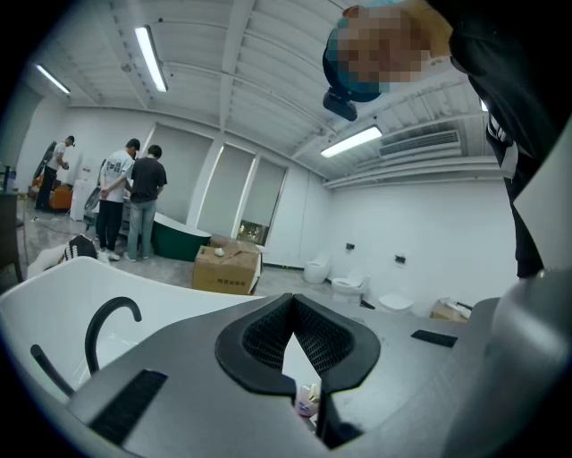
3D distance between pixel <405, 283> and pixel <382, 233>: 1.00 meters.
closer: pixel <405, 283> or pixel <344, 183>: Pixel <405, 283>.
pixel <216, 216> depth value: 2.69 meters.
